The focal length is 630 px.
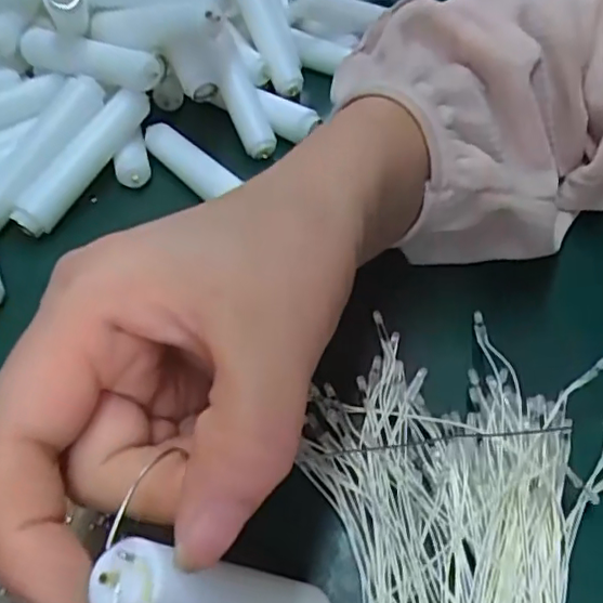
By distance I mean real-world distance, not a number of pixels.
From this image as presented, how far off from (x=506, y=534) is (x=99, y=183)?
0.820 feet

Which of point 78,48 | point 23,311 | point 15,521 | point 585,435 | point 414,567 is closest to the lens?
point 15,521

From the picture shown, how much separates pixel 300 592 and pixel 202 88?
0.251m

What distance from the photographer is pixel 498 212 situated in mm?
245

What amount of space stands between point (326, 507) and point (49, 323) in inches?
4.79

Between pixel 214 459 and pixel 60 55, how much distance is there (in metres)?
0.284

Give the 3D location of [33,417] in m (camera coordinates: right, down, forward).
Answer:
(-0.057, 0.025, 0.133)

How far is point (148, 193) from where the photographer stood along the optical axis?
32.7cm

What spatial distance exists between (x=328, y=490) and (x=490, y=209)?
4.82 inches

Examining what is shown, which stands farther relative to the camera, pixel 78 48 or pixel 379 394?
pixel 78 48

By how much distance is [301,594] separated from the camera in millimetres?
190

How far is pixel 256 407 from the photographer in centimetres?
13.5

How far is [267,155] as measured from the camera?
341mm

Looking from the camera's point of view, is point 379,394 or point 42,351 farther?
point 379,394

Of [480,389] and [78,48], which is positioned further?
[78,48]

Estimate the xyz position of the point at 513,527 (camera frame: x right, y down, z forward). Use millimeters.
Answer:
(68, 73, 202)

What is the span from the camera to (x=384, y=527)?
8.26 inches

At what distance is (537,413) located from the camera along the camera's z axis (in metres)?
0.232

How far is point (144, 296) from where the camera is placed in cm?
14.5

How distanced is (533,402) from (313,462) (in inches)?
3.34

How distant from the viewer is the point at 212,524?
0.424 feet

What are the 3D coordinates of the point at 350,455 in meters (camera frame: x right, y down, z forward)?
(0.018, 0.056, 0.227)

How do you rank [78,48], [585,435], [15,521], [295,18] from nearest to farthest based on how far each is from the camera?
[15,521] < [585,435] < [78,48] < [295,18]
